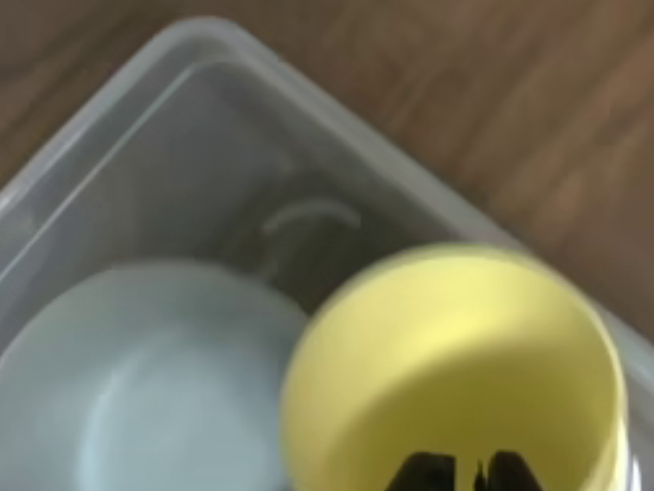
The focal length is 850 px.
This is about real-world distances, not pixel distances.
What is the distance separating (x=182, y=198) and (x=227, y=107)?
0.124 ft

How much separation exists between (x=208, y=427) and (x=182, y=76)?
121 millimetres

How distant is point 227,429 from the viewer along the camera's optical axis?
11.92 inches

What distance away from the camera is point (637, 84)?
30.1cm

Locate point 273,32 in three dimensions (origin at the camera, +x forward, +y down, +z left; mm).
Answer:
(347, -87, 21)

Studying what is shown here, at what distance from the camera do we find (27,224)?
26.5cm

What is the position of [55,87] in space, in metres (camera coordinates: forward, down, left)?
(0.371, -0.067, 0.113)

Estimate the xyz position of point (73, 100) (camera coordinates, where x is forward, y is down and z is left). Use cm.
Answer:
(36.7, -6.1, 10.4)

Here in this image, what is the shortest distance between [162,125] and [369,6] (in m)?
0.112

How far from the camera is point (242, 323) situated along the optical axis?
29.2 centimetres

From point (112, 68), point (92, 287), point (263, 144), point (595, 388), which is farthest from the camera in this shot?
point (112, 68)

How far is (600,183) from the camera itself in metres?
0.298

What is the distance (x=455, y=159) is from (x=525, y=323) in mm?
175

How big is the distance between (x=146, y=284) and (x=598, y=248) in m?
0.155

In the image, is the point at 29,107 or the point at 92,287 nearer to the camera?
the point at 92,287

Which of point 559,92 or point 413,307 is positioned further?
point 559,92

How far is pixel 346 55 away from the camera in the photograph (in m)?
0.336

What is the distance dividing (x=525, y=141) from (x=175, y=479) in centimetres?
17.3

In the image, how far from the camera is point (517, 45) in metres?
0.317

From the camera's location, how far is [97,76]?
36.6 centimetres

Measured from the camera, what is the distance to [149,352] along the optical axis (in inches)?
12.24

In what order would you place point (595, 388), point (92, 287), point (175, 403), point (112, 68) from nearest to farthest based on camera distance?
point (595, 388) < point (92, 287) < point (175, 403) < point (112, 68)
